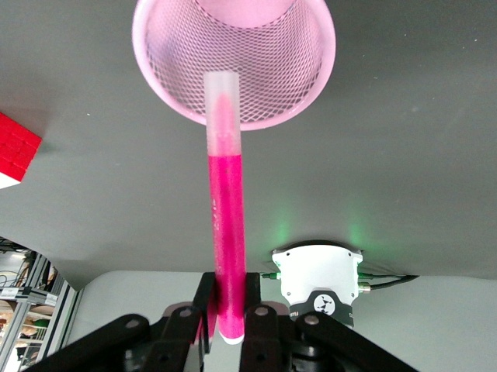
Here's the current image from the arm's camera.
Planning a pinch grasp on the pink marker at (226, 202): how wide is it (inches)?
0.5 in
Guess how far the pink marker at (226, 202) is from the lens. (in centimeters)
13.1 cm
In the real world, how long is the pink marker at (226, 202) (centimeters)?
12.6 cm
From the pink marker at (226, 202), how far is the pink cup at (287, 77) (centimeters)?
8.7 cm
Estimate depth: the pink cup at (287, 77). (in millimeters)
172 mm
